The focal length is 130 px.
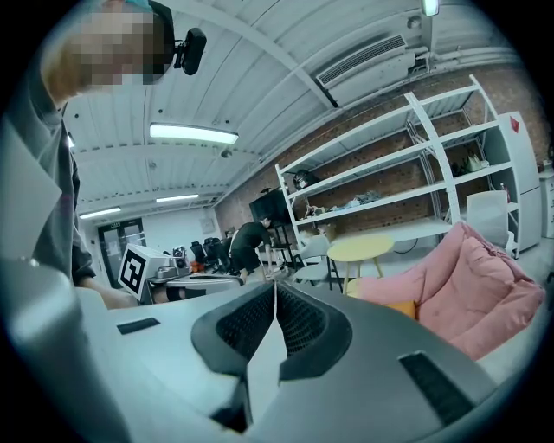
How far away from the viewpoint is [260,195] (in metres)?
3.37

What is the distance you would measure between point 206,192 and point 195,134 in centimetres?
297.4

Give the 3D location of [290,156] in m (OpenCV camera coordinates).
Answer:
(0.257, -1.284, 2.507)

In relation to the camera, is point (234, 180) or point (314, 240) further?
point (234, 180)

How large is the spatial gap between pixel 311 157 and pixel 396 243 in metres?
1.74

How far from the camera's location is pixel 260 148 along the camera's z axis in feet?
9.35

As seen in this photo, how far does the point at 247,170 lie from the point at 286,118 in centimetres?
187.5

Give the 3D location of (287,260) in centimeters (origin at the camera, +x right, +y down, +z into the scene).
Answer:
(22.8, 92.7, 289.4)

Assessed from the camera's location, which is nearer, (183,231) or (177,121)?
(177,121)

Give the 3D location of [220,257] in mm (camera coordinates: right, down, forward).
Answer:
(-1300, 865, 2767)

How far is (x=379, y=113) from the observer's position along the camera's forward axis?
4.276 feet

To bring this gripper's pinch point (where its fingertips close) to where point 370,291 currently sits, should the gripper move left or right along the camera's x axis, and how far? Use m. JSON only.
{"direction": "right", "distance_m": 0.560}

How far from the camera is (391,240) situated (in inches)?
32.73

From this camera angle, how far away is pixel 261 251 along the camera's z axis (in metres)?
3.69

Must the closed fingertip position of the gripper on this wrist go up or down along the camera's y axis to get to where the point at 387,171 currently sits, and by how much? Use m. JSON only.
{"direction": "up", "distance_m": 0.719}

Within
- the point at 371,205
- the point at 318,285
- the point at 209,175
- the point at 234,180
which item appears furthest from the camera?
the point at 234,180

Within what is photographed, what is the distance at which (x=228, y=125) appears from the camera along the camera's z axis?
5.908 ft

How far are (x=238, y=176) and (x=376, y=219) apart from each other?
380.2 centimetres

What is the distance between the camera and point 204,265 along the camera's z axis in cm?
445.9

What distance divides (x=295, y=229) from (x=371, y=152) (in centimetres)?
162.5

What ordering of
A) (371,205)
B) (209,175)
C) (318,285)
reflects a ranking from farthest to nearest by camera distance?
1. (209,175)
2. (318,285)
3. (371,205)

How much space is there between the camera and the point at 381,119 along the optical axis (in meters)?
0.93

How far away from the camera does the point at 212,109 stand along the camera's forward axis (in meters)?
1.38

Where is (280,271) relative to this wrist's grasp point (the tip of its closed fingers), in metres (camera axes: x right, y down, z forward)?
(0.051, 0.968, 2.360)

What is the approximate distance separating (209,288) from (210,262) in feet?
15.47

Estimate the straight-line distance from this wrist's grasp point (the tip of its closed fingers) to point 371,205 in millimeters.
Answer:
1505

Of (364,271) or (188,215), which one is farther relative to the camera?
(188,215)
